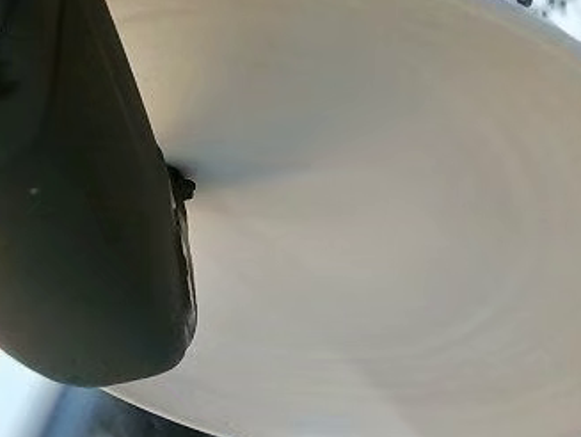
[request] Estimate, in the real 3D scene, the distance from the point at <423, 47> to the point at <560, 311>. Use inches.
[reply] 3.0
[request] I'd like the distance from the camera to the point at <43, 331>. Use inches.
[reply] 2.9
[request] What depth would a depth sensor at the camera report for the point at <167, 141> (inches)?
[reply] 4.2
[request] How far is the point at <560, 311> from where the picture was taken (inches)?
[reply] 5.2
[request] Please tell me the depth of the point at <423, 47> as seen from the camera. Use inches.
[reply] 3.3
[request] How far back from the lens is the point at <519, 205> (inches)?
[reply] 4.5
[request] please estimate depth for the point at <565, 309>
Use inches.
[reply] 5.1
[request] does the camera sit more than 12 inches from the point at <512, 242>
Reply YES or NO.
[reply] NO
